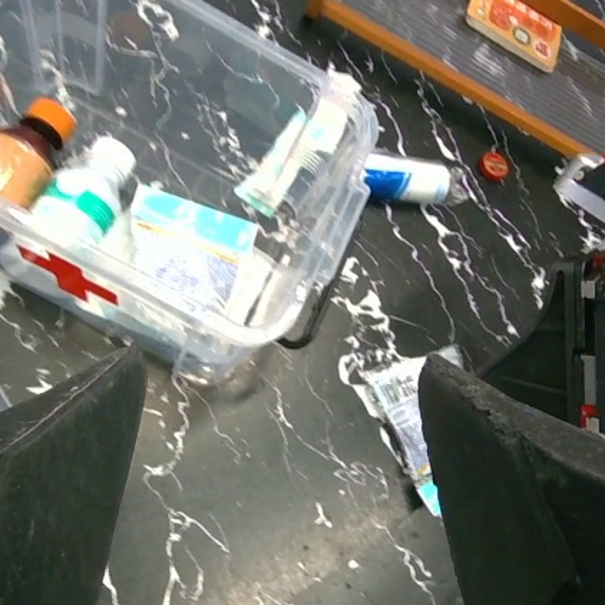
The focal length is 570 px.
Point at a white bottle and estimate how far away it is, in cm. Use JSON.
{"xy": [76, 210], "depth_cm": 32.3}
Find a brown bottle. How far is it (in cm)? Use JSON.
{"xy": [13, 161], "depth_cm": 32.3}
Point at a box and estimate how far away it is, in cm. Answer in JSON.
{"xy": [73, 25], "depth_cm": 34.6}
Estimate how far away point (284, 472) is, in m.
0.353
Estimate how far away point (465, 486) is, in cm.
10.9
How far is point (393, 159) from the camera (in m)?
0.429
